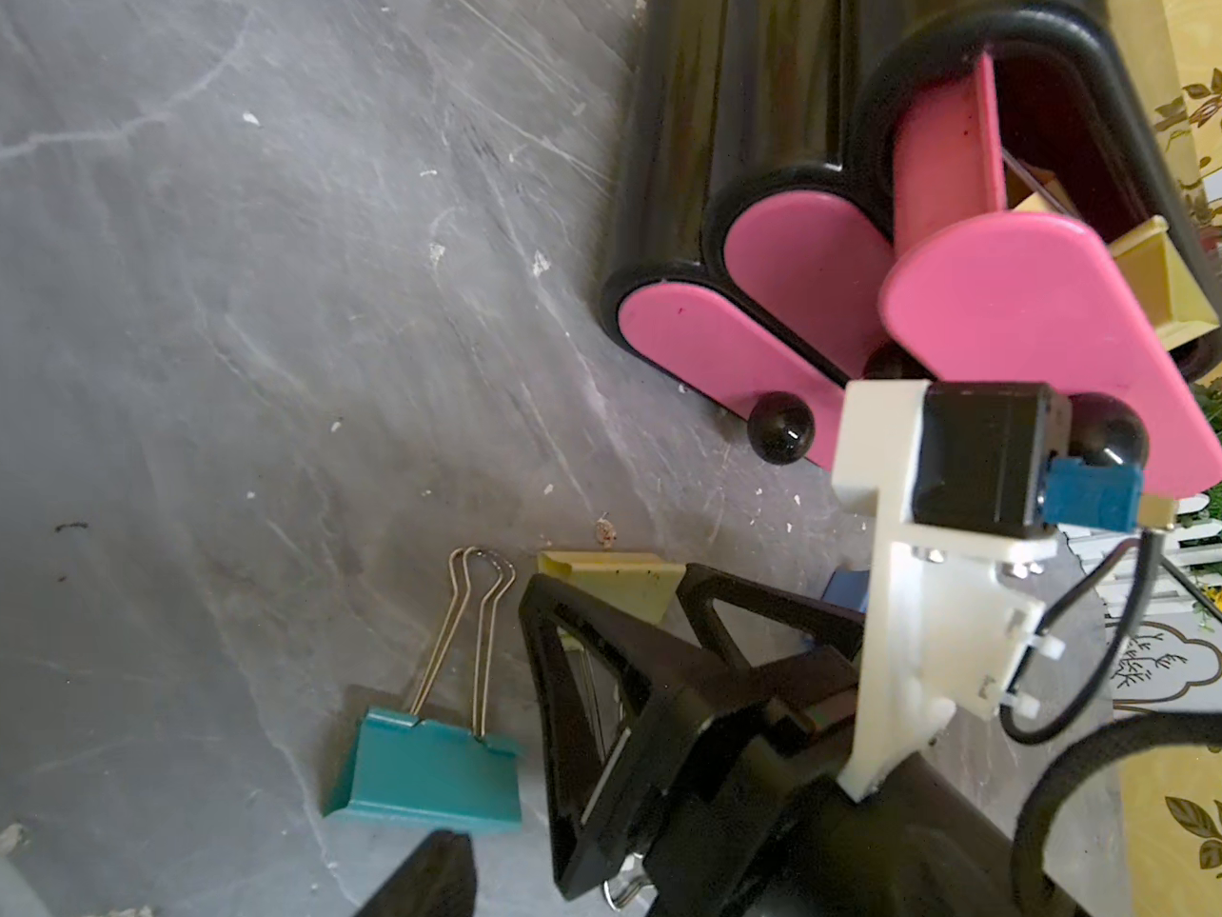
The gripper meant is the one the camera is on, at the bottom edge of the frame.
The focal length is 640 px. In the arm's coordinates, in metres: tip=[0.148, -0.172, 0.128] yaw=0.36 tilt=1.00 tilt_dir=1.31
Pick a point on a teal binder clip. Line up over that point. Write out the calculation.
Teal binder clip: at (425, 763)
Going straight down, the gripper lands at: (404, 793)
Offset right in the image: about 0.007 m
Offset up in the image: about 0.006 m
Image right, in the arm's axes = (cos(yaw), sin(yaw)) = (cos(0.36), sin(0.36)) = (0.936, 0.352)
Image up, in the arm's axes = (-sin(yaw), cos(yaw)) = (-0.352, 0.936)
Move = offset right * image right + offset up * image up = 0.007 * (0.936, 0.352) + 0.006 * (-0.352, 0.936) = (0.004, 0.008) m
New position = tip + move = (0.148, -0.172) + (0.004, 0.008) = (0.152, -0.164) m
Length of the move = sqrt(0.004^2 + 0.008^2) = 0.009 m
Lined up already (within 0.02 m)? 0.009 < 0.02, so yes
